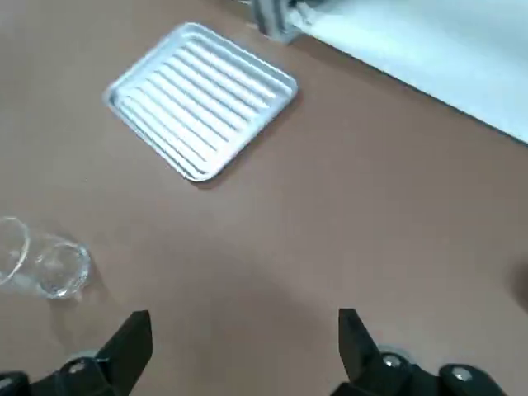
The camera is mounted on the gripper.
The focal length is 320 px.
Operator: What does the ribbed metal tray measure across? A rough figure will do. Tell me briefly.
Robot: roughly 20cm
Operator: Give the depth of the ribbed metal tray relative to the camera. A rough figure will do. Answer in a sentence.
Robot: It's roughly 47cm from the lens.
